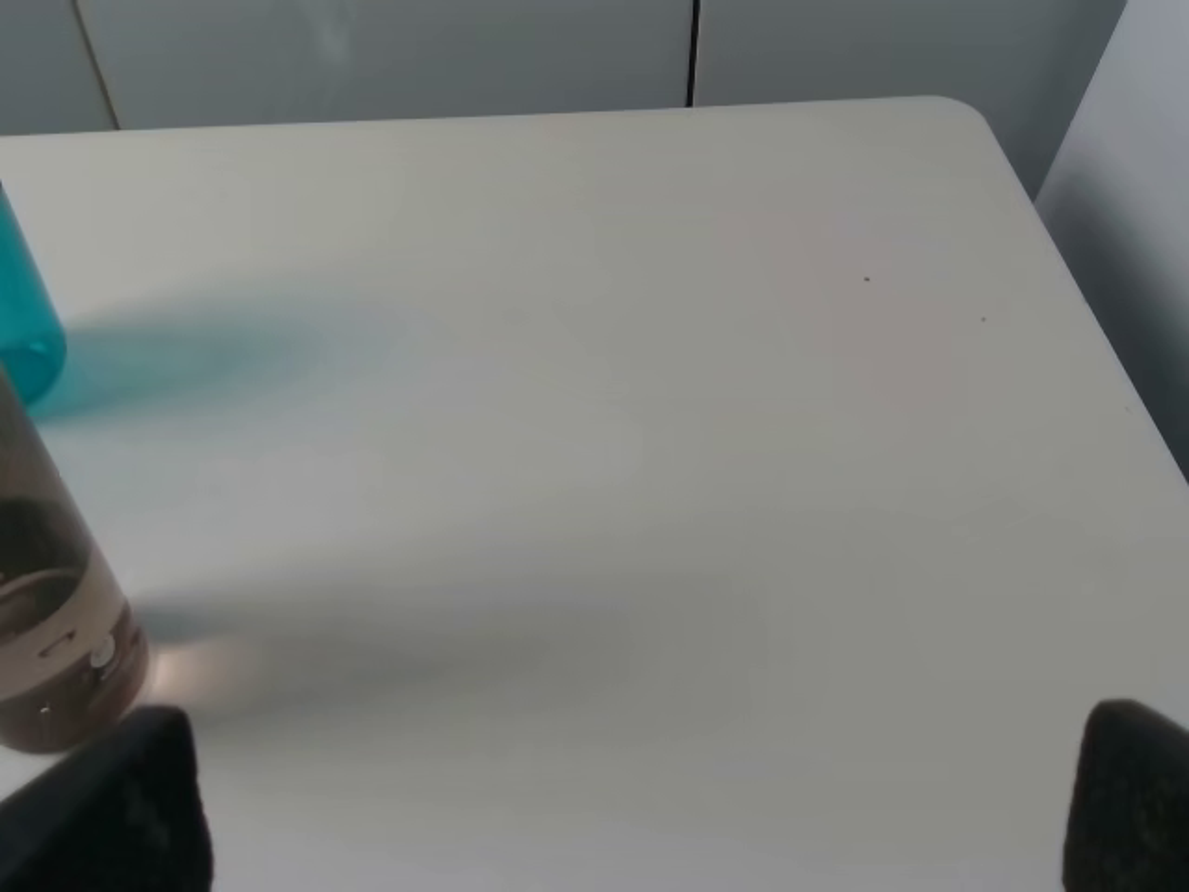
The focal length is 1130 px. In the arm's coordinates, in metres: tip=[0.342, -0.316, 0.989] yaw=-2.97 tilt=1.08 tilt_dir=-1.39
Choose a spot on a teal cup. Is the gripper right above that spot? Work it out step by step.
Teal cup: pixel (21, 314)
Going straight down, the gripper lands: below the image
Offset right in the image ≈ -0.239 m
Offset up in the image ≈ 0.301 m
Image right, in the arm's axes = (cos(yaw), sin(yaw)) = (cos(-2.97), sin(-2.97)) = (-0.985, -0.171)
Image up, in the arm's axes = (-sin(yaw), cos(yaw)) = (0.171, -0.985)
Move = offset right · image right + offset up · image up = -0.239 · (-0.985, -0.171) + 0.301 · (0.171, -0.985) = (0.287, -0.256) m
Goal = tip + move = (0.342, -0.316) + (0.287, -0.256) = (0.629, -0.572) m
Distance to move = √(0.287² + (-0.256)²) = 0.385 m
Lined up (within 0.02 m)? 0.385 ≥ 0.02, so no
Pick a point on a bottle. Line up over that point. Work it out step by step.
Bottle: pixel (45, 597)
Going straight down, the gripper lands: below the image
Offset right in the image ≈ -0.162 m
Offset up in the image ≈ 0.131 m
Image right, in the arm's axes = (cos(yaw), sin(yaw)) = (cos(-2.97), sin(-2.97)) = (-0.985, -0.171)
Image up, in the arm's axes = (-sin(yaw), cos(yaw)) = (0.171, -0.985)
Move = offset right · image right + offset up · image up = -0.162 · (-0.985, -0.171) + 0.131 · (0.171, -0.985) = (0.182, -0.101) m
Goal = tip + move = (0.342, -0.316) + (0.182, -0.101) = (0.524, -0.417) m
Distance to move = √(0.182² + (-0.101)²) = 0.208 m
Lined up before the move (within 0.02 m)? 0.208 ≥ 0.02, so no
